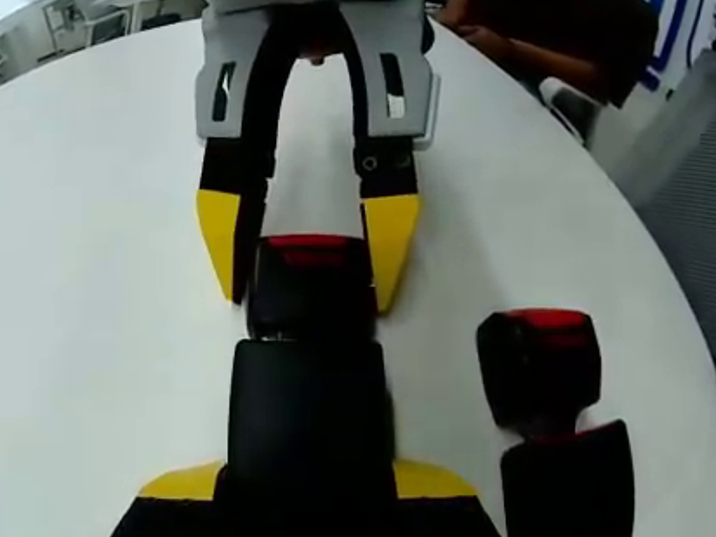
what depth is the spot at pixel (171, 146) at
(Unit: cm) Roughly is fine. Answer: 23 centimetres
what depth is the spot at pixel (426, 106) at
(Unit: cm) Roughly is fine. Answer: 13 centimetres
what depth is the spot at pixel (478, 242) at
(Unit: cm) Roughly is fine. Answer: 19 centimetres
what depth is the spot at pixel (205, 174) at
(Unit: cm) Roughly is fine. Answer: 14 centimetres
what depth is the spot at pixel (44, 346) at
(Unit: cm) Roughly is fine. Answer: 13 centimetres
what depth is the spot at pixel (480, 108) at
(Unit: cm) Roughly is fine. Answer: 30 centimetres
